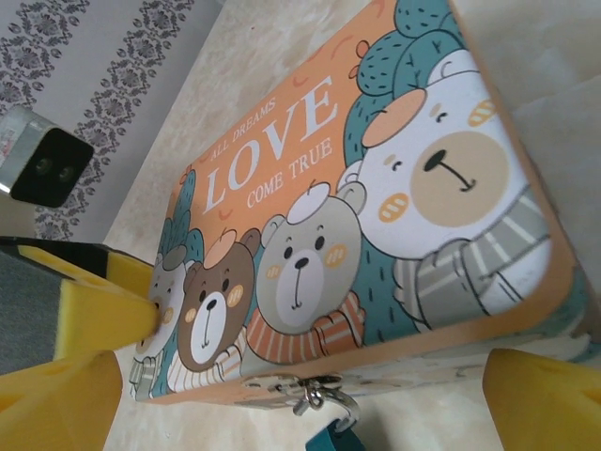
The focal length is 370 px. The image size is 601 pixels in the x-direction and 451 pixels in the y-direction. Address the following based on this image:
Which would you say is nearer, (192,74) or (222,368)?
(222,368)

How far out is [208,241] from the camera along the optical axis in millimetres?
164

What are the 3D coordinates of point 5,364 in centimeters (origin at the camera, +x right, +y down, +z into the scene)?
(-10.9, 5.0, 13.5)

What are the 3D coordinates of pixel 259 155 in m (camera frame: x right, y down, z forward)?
(-0.018, -0.032, 0.159)

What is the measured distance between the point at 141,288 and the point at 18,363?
0.092 meters

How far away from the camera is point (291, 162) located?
139mm

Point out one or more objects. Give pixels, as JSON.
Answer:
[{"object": "padlock", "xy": [331, 439]}]

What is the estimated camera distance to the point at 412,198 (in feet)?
0.300

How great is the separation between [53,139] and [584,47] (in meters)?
0.247

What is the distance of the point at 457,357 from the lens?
0.331 feet

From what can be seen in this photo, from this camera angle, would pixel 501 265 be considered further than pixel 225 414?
No

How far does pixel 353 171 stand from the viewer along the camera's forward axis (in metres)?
0.112

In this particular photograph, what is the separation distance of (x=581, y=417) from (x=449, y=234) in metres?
0.039

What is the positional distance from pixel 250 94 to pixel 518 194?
0.359 meters

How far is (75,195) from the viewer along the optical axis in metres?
0.635

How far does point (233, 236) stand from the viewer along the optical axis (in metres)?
0.149

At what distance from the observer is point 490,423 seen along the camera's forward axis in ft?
0.405

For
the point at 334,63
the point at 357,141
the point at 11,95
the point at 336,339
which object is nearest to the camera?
the point at 336,339
